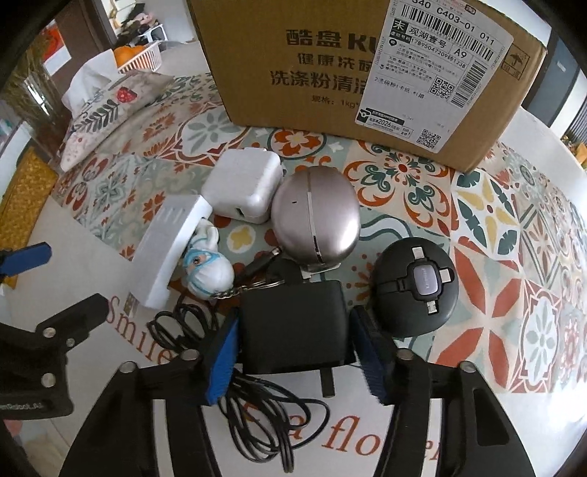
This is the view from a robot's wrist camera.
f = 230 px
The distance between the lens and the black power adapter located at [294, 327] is 0.098 metres.
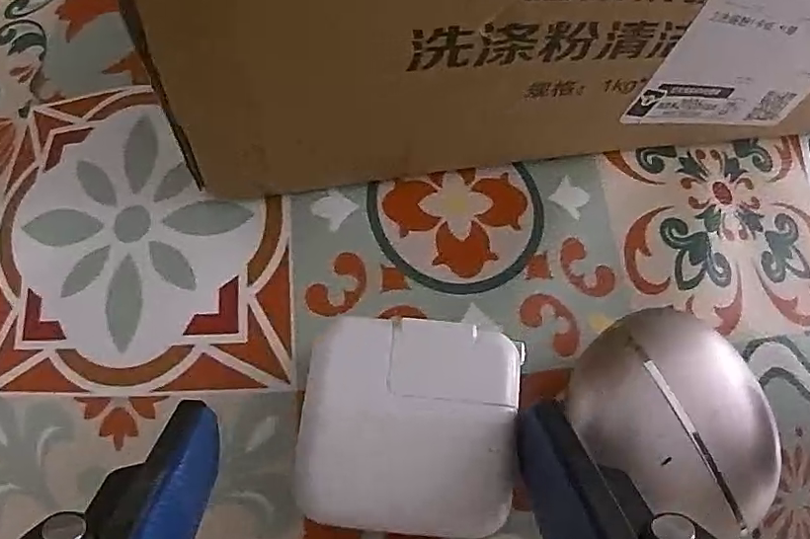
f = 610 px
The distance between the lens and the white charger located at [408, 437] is 0.103 metres.
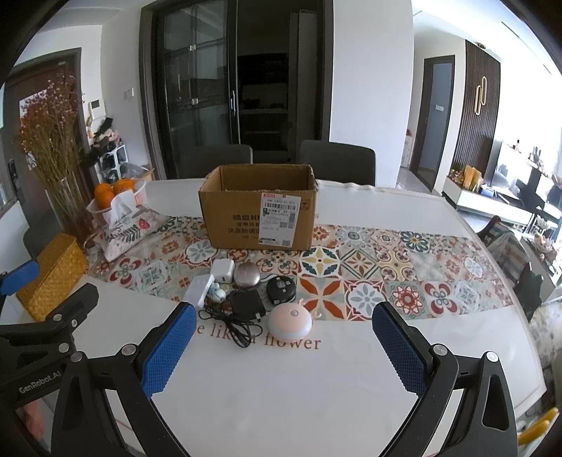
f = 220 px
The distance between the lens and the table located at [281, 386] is 0.262 metres.
